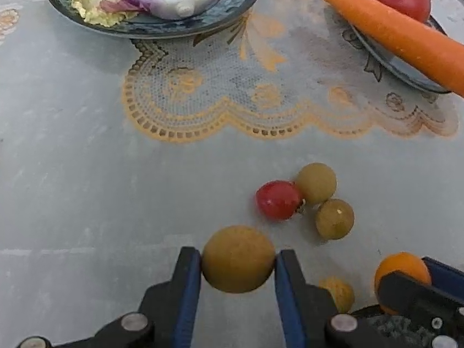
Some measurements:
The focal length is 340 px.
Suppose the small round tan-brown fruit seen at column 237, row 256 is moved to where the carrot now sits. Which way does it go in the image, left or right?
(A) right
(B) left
A
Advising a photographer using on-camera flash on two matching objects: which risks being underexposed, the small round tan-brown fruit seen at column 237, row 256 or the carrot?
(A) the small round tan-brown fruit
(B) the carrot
B
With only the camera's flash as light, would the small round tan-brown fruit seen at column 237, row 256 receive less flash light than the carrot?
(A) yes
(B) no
B
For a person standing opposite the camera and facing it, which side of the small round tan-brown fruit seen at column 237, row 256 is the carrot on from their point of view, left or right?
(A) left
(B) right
A
